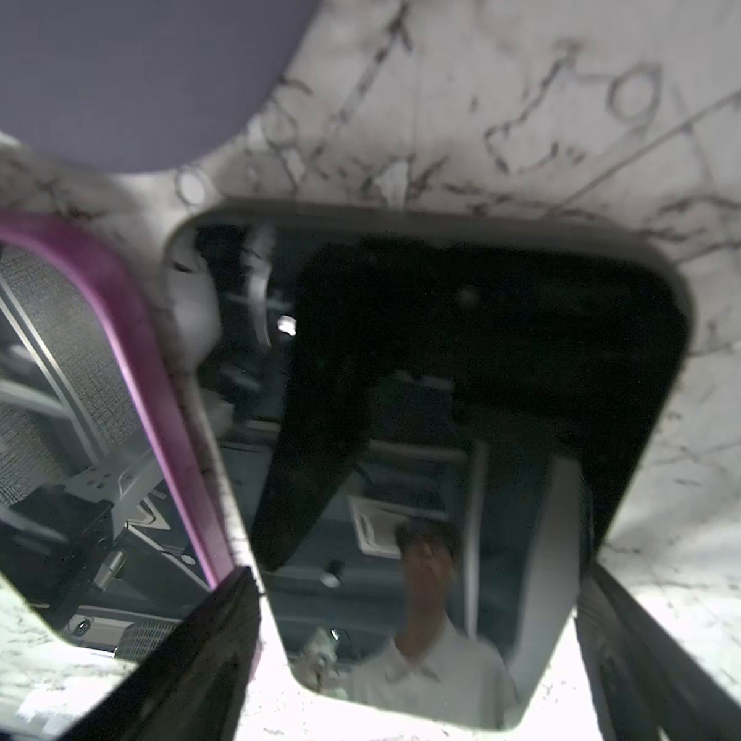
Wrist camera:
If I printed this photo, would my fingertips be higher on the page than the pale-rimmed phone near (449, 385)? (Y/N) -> N
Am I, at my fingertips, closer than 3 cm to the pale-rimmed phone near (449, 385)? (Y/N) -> N
